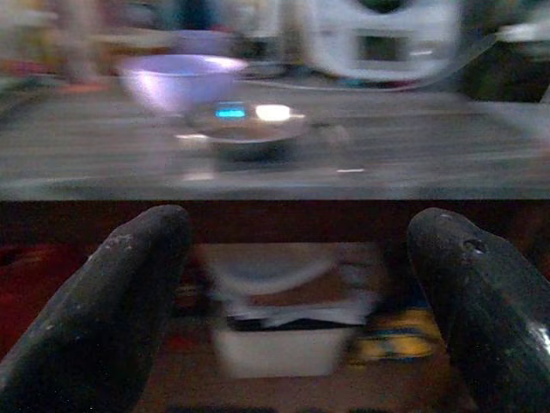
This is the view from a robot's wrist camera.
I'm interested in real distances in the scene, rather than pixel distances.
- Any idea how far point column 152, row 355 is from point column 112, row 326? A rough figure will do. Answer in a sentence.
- Between point column 152, row 355 and point column 112, row 326, the distance is 2 cm.
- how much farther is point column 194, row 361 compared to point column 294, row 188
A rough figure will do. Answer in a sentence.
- The depth offset of point column 194, row 361 relative to point column 294, row 188 is 58 cm.
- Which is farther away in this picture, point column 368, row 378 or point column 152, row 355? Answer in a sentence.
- Given point column 368, row 378 and point column 152, row 355, the farther one from the lens is point column 368, row 378.
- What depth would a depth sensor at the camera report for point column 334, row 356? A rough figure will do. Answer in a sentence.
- In this image, the depth of point column 334, row 356 is roughly 87 cm.
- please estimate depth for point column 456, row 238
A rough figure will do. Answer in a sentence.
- In camera coordinates, point column 456, row 238 has a depth of 8 cm.
